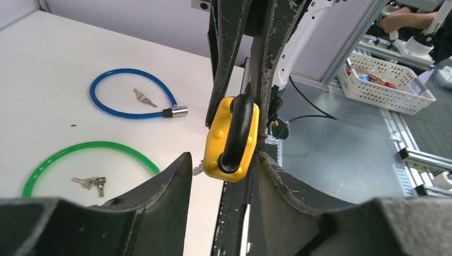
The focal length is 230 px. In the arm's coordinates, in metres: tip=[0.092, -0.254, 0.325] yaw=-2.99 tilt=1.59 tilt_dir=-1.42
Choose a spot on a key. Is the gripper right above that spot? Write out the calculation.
Key: pixel (101, 180)
Spot straight below the gripper: (224, 156)
Gap right in the image ≈ -0.176 m
Gap up in the image ≈ 0.128 m (as if seen from straight overhead; perspective puts the point's pixel below the landing spot)
Image right, in the arm's axes = (cos(yaw), sin(yaw)) = (cos(-2.99), sin(-2.99)) = (-0.989, -0.151)
Image up, in the arm's axes = (-sin(yaw), cos(yaw)) = (0.151, -0.989)
Move = gap right × image right + gap up × image up = -0.176 × (-0.989, -0.151) + 0.128 × (0.151, -0.989) = (0.193, -0.100) m
Target = tip + move = (0.092, -0.254) + (0.193, -0.100) = (0.285, -0.354) m
Length of the move = √(0.193² + (-0.100)²) = 0.217 m
Lined up (within 0.02 m)? 0.217 ≥ 0.02, so no
